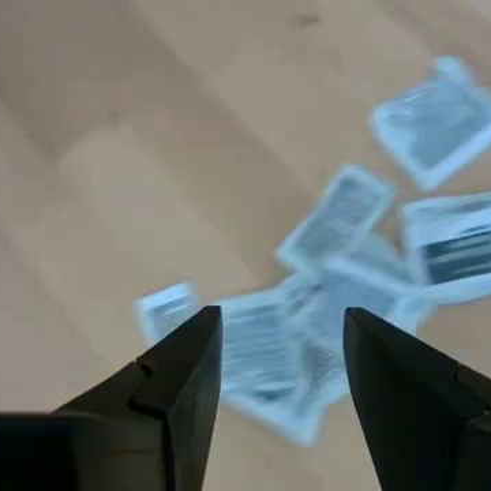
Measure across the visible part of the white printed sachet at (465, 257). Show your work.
Physical size ≈ 4.7 cm
Edges: (456, 197), (472, 299)
Size in pixels = sqrt((472 - 456)^2 + (299 - 197)^2) = 103 px
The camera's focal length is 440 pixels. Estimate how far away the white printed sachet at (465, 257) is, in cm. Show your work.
Distance from the camera = focal length * physical size / size in pixels = 440 * 4.7 / 103 = 20.1 cm
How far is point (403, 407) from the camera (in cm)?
7.5
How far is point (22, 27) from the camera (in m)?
0.265
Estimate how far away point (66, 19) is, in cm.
26.0
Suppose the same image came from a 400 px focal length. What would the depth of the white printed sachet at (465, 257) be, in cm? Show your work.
Distance from the camera = focal length * physical size / size in pixels = 400 * 4.7 / 103 = 18.3 cm
